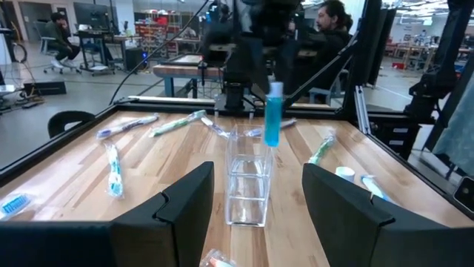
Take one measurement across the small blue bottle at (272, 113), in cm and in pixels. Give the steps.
True size ≈ 9.2 cm
Edge pixels: (269, 146), (276, 81)
Apparent size = √((276 − 269)² + (146 − 81)²) = 65 px
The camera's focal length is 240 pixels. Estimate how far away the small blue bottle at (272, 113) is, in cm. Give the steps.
Depth = focal length × true size ÷ apparent size = 240 × 9.2 ÷ 65 = 34.0 cm
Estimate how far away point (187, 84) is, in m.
2.08
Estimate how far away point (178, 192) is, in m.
0.07
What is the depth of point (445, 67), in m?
0.70
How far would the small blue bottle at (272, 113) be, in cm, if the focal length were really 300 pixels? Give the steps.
Depth = focal length × true size ÷ apparent size = 300 × 9.2 ÷ 65 = 42.5 cm
